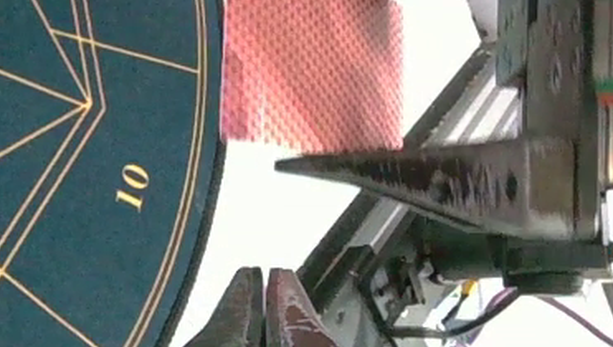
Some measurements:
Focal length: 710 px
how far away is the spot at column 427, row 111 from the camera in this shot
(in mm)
624 mm.
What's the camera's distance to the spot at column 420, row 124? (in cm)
61.0 cm.
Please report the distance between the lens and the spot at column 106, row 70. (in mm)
362 mm.
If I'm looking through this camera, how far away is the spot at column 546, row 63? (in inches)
7.7 in.
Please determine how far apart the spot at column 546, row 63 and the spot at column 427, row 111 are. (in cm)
43.1 cm.
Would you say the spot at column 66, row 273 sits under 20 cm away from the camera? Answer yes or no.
No.
